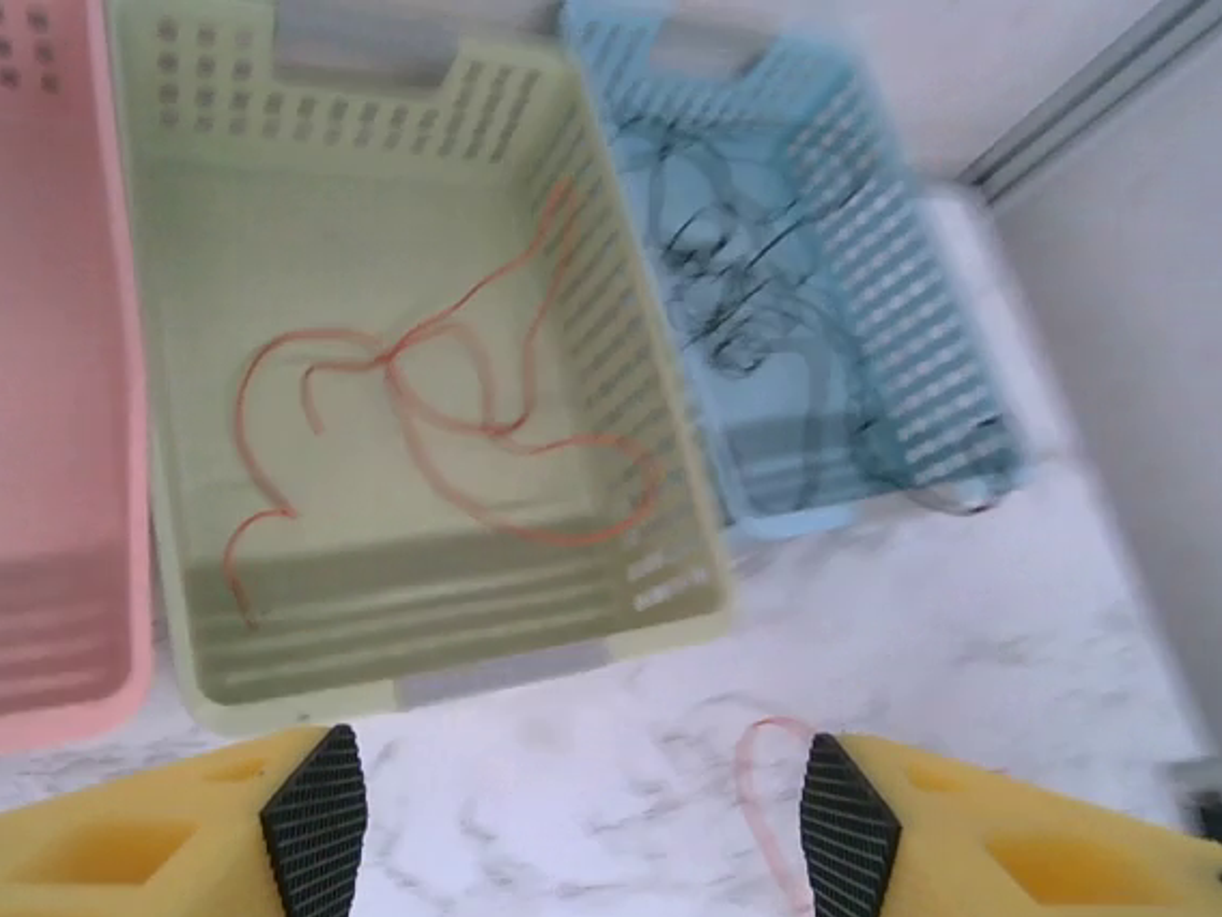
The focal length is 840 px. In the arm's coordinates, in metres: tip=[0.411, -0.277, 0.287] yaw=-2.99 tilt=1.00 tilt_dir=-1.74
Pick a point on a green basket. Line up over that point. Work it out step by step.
Green basket: pixel (455, 672)
Where the gripper would land: (281, 846)
Gap right in the image: about 0.040 m
Gap up in the image: about 0.055 m
Image right, in the arm's axes = (cos(yaw), sin(yaw)) = (cos(-2.99), sin(-2.99)) = (-0.989, -0.151)
Image up, in the arm's axes = (-sin(yaw), cos(yaw)) = (0.151, -0.989)
Move = gap right * image right + gap up * image up = 0.040 * (-0.989, -0.151) + 0.055 * (0.151, -0.989) = (-0.031, -0.060) m
Goal = tip + move = (0.411, -0.277) + (-0.031, -0.060) = (0.380, -0.337) m
Length of the move = sqrt((-0.031)^2 + (-0.060)^2) = 0.068 m
Lined up before moving (within 0.02 m)? 0.068 >= 0.02, so no
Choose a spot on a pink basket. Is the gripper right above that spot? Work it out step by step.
Pink basket: pixel (1, 433)
Where the gripper would land: (281, 846)
Gap right in the image: about -0.128 m
Gap up in the image: about 0.145 m
Image right, in the arm's axes = (cos(yaw), sin(yaw)) = (cos(-2.99), sin(-2.99)) = (-0.989, -0.151)
Image up, in the arm's axes = (-sin(yaw), cos(yaw)) = (0.151, -0.989)
Move = gap right * image right + gap up * image up = -0.128 * (-0.989, -0.151) + 0.145 * (0.151, -0.989) = (0.148, -0.124) m
Goal = tip + move = (0.411, -0.277) + (0.148, -0.124) = (0.559, -0.401) m
Length of the move = sqrt(0.148^2 + (-0.124)^2) = 0.193 m
Lined up (within 0.02 m)? 0.193 >= 0.02, so no
